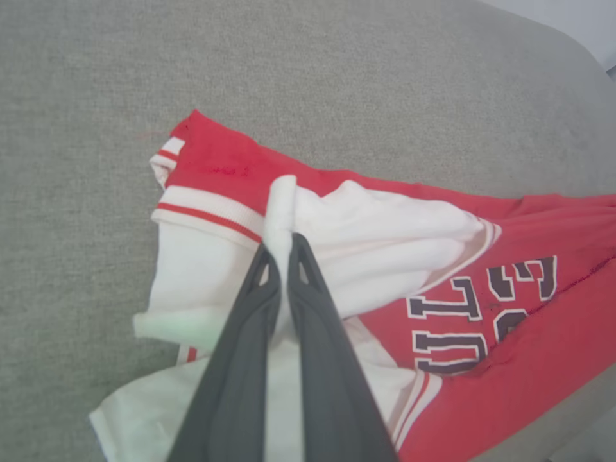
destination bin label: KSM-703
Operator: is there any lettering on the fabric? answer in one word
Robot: yes
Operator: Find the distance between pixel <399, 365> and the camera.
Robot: 183 mm.
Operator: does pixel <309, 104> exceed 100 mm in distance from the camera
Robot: Yes.
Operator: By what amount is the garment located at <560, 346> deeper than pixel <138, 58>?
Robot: 51 mm.
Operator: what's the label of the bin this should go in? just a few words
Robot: KSM-703
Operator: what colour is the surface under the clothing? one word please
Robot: grey
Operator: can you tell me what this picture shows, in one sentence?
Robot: a gripper is reaching down to a crumpled red and white garment with lettering on it, lying on a grey fabric surface.
